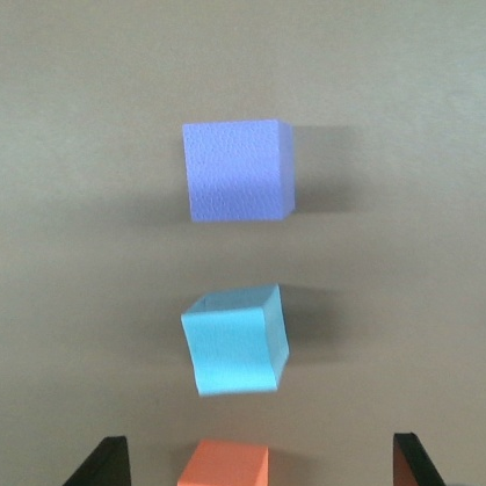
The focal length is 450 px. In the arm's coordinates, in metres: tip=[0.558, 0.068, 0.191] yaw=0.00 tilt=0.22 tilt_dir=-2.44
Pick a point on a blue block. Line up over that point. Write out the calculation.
Blue block: pixel (236, 333)
Where the gripper would land: (317, 293)
Gap right in the image ≈ -0.042 m
Gap up in the image ≈ -0.004 m
Image right, in the arm's axes = (cos(yaw), sin(yaw)) = (cos(0.00), sin(0.00)) = (1.000, 0.000)
Image up, in the arm's axes = (-sin(yaw), cos(yaw)) = (0.000, 1.000)
Move = gap right · image right + gap up · image up = -0.042 · (1.000, 0.000) + (-0.004) · (0.000, 1.000) = (-0.042, -0.004) m
Target = tip + move = (0.558, 0.068) + (-0.042, -0.004) = (0.516, 0.064) m
Length of the move = √((-0.042)² + (-0.004)²) = 0.042 m
Lined up before moving (within 0.02 m)? 0.042 ≥ 0.02, so no
